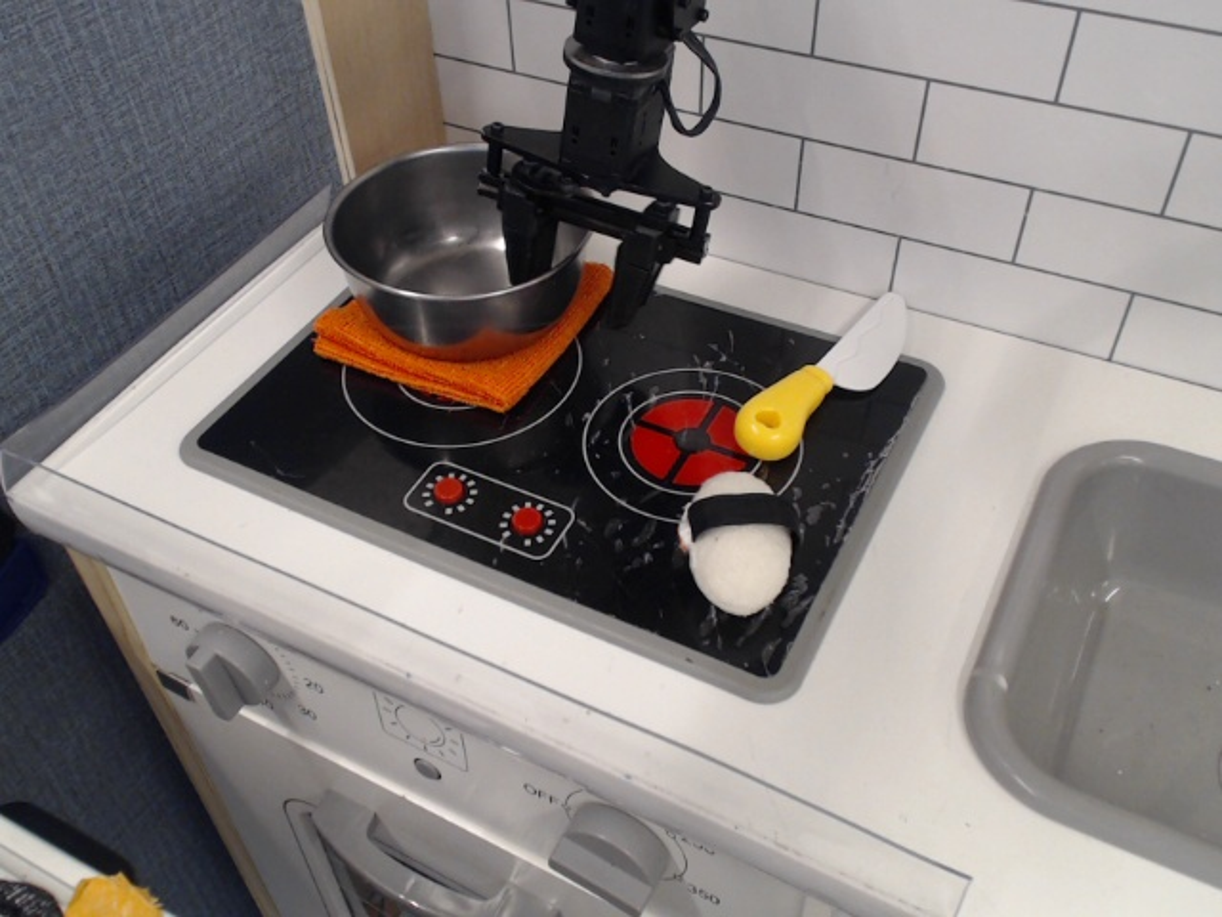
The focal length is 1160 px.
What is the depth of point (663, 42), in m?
0.447
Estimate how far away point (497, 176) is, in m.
0.488
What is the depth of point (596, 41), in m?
0.432
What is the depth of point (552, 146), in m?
0.476
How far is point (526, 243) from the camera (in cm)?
49.0
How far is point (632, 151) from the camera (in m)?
0.461
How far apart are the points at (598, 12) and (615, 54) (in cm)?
1.6
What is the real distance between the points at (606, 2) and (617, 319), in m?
0.129
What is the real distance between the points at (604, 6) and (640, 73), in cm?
2.7
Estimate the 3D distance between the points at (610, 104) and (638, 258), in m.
0.063
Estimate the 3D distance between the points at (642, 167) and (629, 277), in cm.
4.5
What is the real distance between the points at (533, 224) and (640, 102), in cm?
7.1
